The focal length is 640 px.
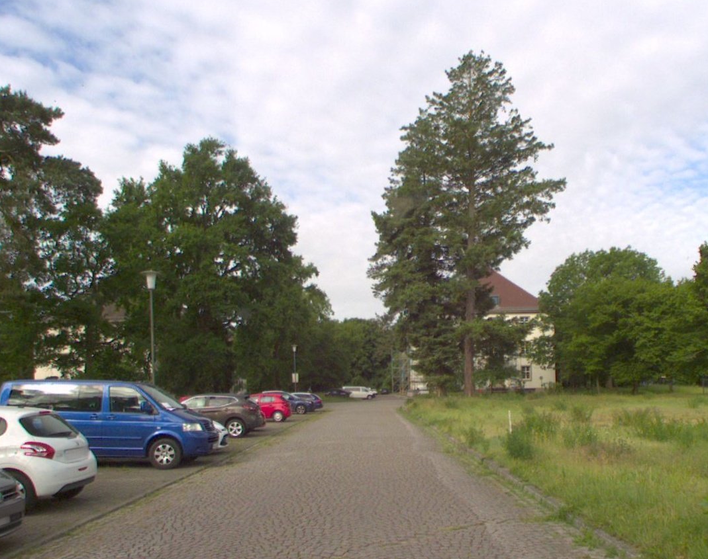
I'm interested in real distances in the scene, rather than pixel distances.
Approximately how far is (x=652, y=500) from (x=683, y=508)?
1.45ft

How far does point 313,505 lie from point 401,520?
1.63m

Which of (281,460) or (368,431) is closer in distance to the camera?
(281,460)

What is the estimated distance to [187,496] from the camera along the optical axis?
9696 mm

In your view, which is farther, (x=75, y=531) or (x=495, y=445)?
(x=495, y=445)

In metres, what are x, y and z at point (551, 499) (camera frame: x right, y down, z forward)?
(2.61, 2.83, 7.98)

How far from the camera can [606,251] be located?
7637 centimetres

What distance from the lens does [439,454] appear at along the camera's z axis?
14928mm

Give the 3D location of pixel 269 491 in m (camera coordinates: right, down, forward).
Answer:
(-1.29, 3.21, 9.58)

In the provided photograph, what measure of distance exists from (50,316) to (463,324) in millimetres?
30610

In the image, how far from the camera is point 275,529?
695 centimetres

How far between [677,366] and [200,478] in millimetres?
50533

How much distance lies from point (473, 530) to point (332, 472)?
5.36 metres

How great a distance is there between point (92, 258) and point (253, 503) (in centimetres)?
4939

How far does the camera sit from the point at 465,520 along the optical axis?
7039mm

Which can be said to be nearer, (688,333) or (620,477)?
(620,477)

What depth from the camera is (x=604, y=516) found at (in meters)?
6.34

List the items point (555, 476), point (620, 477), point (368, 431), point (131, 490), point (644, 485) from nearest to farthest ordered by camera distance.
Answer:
point (644, 485) < point (620, 477) < point (555, 476) < point (131, 490) < point (368, 431)

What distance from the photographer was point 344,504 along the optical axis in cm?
815

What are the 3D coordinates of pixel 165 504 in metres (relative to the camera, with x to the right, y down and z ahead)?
(-2.76, 3.27, 9.21)

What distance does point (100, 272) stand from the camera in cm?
5400

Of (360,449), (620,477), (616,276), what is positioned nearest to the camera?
(620,477)

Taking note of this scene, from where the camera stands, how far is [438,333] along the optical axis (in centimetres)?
5517
